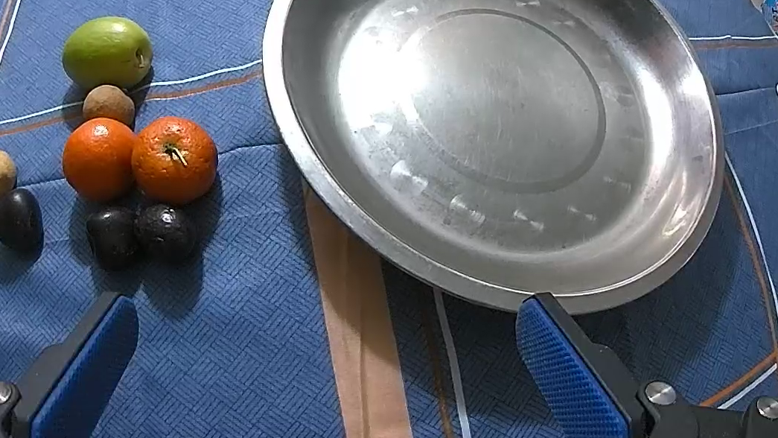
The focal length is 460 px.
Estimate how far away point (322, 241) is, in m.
0.183
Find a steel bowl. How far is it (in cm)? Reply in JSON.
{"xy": [481, 93], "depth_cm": 21.5}
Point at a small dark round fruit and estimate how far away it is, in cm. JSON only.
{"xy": [167, 231], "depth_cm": 16.7}
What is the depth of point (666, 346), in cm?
15.1
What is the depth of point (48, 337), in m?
0.164
